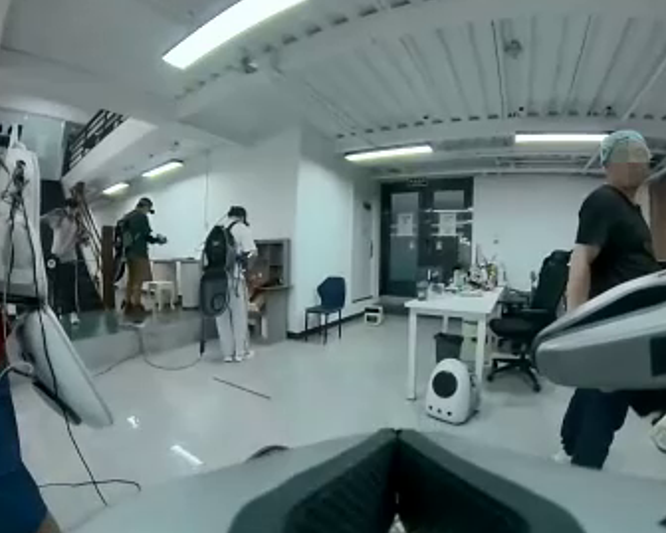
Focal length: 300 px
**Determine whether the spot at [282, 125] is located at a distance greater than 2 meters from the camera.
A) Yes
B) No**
A

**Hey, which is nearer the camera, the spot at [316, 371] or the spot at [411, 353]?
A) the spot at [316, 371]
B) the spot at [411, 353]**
B

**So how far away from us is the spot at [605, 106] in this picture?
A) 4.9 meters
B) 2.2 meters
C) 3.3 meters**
B

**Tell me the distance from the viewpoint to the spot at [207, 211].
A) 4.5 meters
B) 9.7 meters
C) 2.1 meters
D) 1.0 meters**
A

